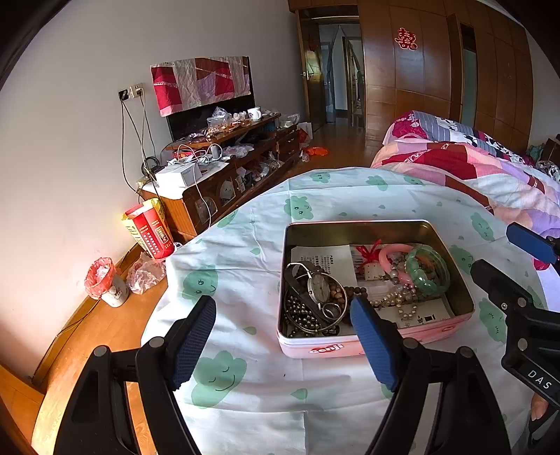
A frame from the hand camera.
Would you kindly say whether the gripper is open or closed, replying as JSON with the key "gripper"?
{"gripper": "open"}
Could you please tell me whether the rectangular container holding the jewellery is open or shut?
It is open
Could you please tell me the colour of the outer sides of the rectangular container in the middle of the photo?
The outer sides of the container are pink.
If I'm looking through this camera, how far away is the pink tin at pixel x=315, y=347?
161 mm
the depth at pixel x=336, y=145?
2534 mm
